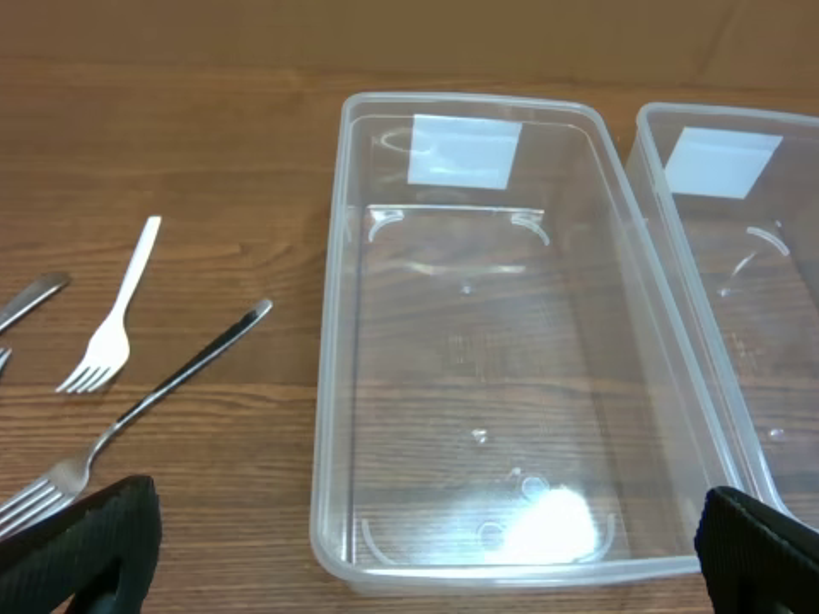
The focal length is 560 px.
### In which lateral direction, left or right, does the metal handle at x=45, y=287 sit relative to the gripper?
left

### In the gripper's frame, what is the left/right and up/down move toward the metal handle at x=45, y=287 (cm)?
left 26.7 cm / down 8.2 cm

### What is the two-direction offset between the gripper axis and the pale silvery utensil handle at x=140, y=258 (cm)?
left 21.4 cm / down 7.3 cm

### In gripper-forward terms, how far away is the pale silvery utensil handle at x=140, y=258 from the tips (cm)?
about 30.9 cm

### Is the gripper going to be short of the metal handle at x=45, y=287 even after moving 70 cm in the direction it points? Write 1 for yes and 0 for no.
0

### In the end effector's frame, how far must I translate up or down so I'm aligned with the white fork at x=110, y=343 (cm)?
down 10.7 cm

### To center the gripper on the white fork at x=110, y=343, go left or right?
left

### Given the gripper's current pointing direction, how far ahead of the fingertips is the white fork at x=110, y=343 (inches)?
about 9.5 in

